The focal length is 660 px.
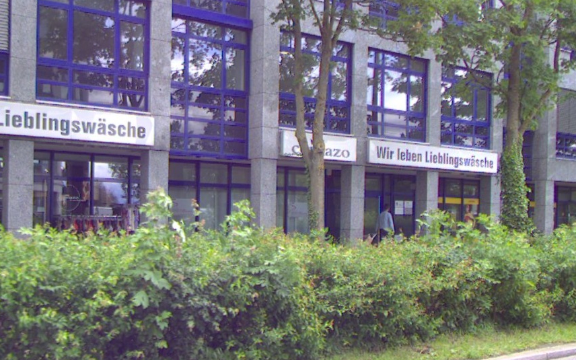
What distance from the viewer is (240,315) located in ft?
21.3

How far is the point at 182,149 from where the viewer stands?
1831 cm

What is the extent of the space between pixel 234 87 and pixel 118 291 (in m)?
15.2

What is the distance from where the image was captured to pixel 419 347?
7.63 m

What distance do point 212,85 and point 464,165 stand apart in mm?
9937

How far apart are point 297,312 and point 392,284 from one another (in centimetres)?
127

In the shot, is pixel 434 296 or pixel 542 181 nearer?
pixel 434 296

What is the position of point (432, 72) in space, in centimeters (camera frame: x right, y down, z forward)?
(485, -358, 2491)

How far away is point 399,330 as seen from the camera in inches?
312

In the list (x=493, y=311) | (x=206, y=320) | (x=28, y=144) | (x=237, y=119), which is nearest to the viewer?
(x=206, y=320)

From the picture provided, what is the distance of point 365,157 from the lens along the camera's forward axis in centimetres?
2217

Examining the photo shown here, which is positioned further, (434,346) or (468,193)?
(468,193)

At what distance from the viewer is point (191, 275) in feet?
19.5

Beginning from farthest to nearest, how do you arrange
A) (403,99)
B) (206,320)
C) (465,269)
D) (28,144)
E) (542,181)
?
(542,181), (403,99), (28,144), (465,269), (206,320)

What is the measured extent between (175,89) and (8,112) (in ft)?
16.9

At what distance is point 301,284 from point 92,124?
10353 millimetres

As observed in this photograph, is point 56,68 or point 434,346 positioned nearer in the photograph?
point 434,346

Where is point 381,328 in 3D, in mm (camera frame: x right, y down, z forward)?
(993, 1576, 7611)

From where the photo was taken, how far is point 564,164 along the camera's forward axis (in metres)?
30.8

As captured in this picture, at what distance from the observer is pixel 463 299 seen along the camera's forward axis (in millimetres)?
8967

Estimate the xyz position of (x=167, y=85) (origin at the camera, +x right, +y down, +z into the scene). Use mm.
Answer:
(-3298, -2513, 18085)

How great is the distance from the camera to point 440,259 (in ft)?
28.4

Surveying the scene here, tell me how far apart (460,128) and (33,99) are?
16.6 metres
